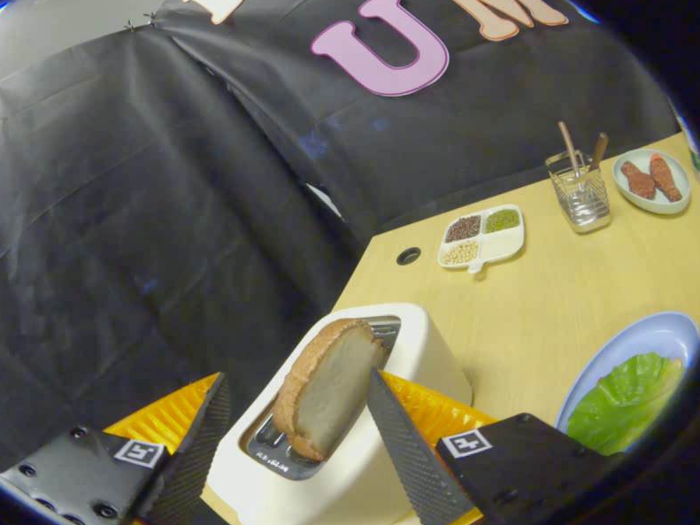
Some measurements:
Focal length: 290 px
the surface at column 194, row 206 distance from the surface at column 233, row 53 (centimetres)	64.3
depth reading for the surface at column 250, row 196 (centimetres)	80.5
viewer distance to the surface at column 194, row 206 (centimetres)	67.7
the surface at column 275, row 66 to the surface at column 123, row 77 straight line (centimetres)	51.4
distance camera to the surface at column 501, row 195 (centimetres)	62.1
which nearer the surface at column 123, row 77 or the surface at column 233, row 53	surface at column 123, row 77
the surface at column 409, row 95 depth (from camera) (centimetres)	63.5
